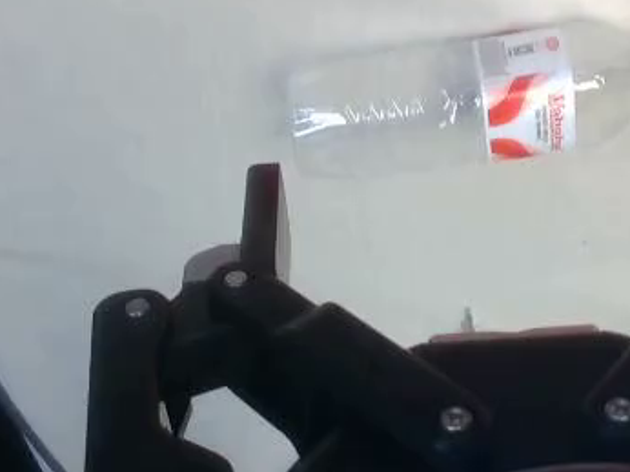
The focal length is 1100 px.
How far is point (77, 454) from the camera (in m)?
0.955
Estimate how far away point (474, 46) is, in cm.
61.3
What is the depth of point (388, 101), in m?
0.617
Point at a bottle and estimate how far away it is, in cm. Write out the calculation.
Pixel: (532, 93)
Endpoints: (489, 37), (507, 158)
Span in pixels = √((507 - 489)² + (158 - 37)²) = 122 px
True span ≈ 6.7 cm
Depth = focal length · true span / span in pixels = 1100 · 6.7 / 122 = 60.4 cm
